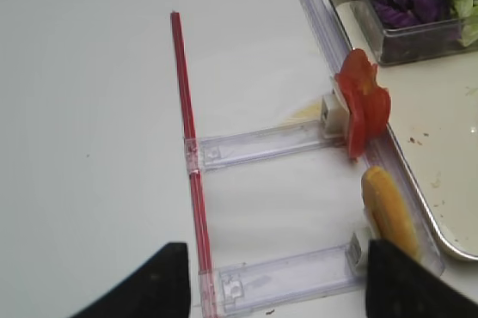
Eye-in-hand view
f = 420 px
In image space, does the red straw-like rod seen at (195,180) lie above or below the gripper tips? In the frame, the red straw-like rod seen at (195,180) is above the gripper tips.
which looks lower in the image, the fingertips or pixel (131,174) The fingertips are lower in the image.
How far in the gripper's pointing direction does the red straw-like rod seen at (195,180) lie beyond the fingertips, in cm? Approximately 25.8 centimetres.
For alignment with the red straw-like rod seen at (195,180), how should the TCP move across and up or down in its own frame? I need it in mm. To line the gripper up with the red straw-like rod seen at (195,180) in its own frame, it should move 73 millimetres left and 78 millimetres down.
